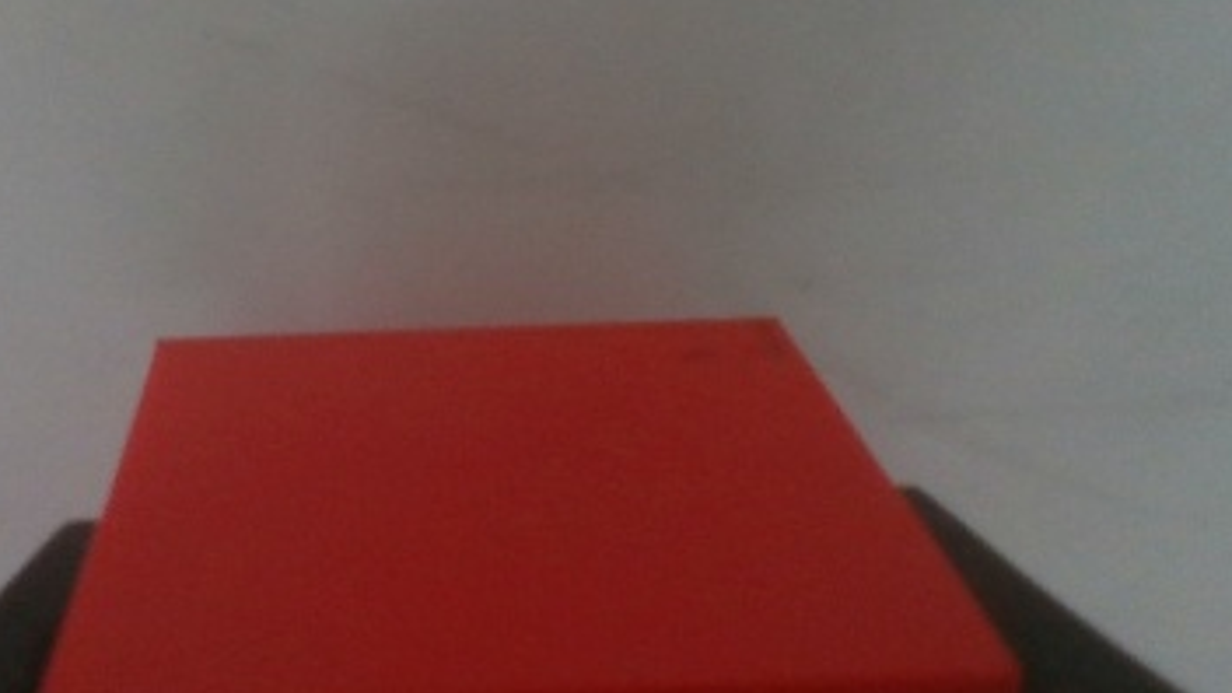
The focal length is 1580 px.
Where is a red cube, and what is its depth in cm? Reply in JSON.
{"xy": [523, 603], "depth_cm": 9.9}
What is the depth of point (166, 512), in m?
0.109
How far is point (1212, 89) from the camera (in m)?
0.168
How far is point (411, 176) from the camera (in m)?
0.160
